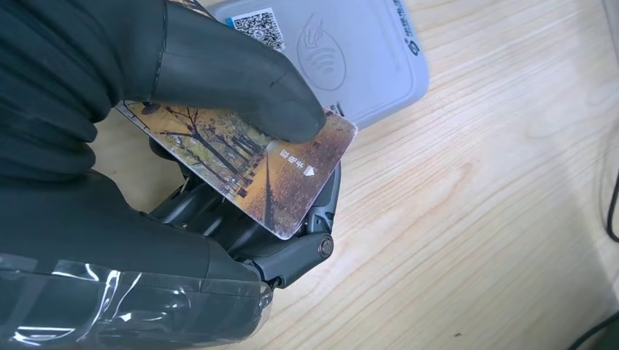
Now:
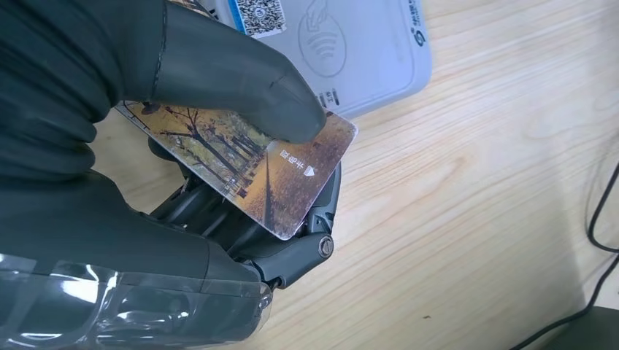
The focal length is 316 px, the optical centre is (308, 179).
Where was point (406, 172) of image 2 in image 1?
[417, 182]
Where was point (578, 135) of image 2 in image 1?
[578, 131]
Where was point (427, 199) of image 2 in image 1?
[441, 207]
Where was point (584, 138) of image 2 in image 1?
[584, 134]
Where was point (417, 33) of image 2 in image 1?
[410, 43]
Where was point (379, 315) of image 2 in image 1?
[409, 336]
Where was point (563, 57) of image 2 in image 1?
[550, 57]
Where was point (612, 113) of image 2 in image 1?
[606, 107]
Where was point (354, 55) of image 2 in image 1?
[354, 68]
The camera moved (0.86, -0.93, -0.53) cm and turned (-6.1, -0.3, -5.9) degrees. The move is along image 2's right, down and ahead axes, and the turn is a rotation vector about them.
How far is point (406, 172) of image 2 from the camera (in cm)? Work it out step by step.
Same point in image 1: (417, 182)
Lens distortion: small
Without the rotation = (417, 182) rotated by (6.1, 0.3, 5.9) degrees = (420, 160)
Disparity in x = 420 - 406 = 14 px
Pixels from centre = 420 - 308 = 112 px
Depth = (focal length · move right - pixels from centre · move ahead) / disparity = (316 · 0.86 - 112 · (-0.53)) / 14 = (271.76 - (-59.36)) / 14 = 331.12 / 14 = 23.7 cm
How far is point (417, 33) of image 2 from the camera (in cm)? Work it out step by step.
Same point in image 1: (410, 43)
Lens distortion: small
Without the rotation = (410, 43) rotated by (6.1, 0.3, 5.9) degrees = (433, 13)
Disparity in y = 13 - 33 = -20 px
Pixels from centre = 13 - 179 = -166 px
Depth = (focal length · move down - pixels from centre · move ahead) / disparity = (316 · (-0.93) - (-166) · (-0.53)) / (-20) = (-293.88 - 87.98) / (-20) = -381.86 / (-20) = 19.1 cm
